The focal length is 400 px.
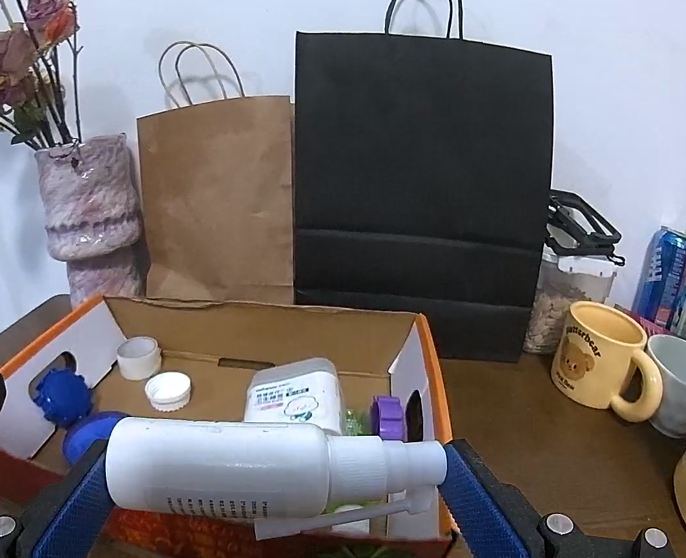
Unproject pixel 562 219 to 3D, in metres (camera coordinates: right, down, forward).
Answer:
(0.226, -0.066, 0.360)

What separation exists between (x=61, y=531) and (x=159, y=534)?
0.131m

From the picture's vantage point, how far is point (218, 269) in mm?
439

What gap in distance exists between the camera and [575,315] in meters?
0.364

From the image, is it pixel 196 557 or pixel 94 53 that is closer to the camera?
pixel 196 557

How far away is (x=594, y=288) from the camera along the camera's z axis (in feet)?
1.235

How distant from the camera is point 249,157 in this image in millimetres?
408

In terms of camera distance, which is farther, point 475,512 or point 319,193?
point 319,193

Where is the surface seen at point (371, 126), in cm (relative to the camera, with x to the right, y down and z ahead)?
(2.9, -14.1, 34.8)

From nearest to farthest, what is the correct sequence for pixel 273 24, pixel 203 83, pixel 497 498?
1. pixel 497 498
2. pixel 273 24
3. pixel 203 83

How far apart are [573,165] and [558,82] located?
0.351 ft

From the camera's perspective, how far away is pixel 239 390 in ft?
1.106

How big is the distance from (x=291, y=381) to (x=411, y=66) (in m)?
0.292

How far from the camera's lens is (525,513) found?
0.232 feet

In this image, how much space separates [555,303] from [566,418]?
13.0 centimetres

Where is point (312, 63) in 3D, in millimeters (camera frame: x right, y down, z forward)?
(-21, -203, 334)

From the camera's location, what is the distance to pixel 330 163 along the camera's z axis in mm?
361

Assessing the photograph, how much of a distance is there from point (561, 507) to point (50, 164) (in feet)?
1.945

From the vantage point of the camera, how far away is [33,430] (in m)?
0.228

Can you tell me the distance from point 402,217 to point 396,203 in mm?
14

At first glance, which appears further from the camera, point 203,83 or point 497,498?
point 203,83

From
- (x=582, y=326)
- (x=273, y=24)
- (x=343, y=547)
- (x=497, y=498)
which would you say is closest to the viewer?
(x=497, y=498)

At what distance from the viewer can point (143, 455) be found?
82 mm
